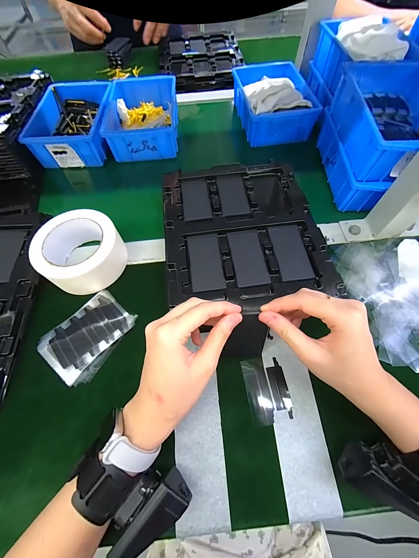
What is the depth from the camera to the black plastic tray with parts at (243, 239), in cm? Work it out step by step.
Opposite edges: (165, 275), (340, 275)
Actual size across the view ≈ 26.2 cm
Size in pixels = 340 − 165 = 175 px
Focal length ≈ 240 px
Depth = focal length × actual size ÷ size in pixels = 240 × 26.2 ÷ 175 = 35.9 cm
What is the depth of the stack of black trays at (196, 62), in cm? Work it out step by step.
Opposite edges: (159, 62), (243, 62)
Actual size across the view ≈ 23.2 cm
Size in pixels = 243 − 159 = 84 px
Depth = focal length × actual size ÷ size in pixels = 240 × 23.2 ÷ 84 = 66.3 cm
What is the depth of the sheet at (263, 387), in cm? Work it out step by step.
Opposite edges: (254, 358), (271, 425)
Actual size across the view ≈ 8.0 cm
Size in pixels = √((271 − 254)² + (425 − 358)²) = 69 px
Depth = focal length × actual size ÷ size in pixels = 240 × 8.0 ÷ 69 = 27.8 cm
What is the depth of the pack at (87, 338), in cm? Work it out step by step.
Opposite edges: (119, 304), (53, 371)
Actual size across the view ≈ 12.3 cm
Size in pixels = √((119 − 53)² + (371 − 304)²) = 94 px
Depth = focal length × actual size ÷ size in pixels = 240 × 12.3 ÷ 94 = 31.4 cm
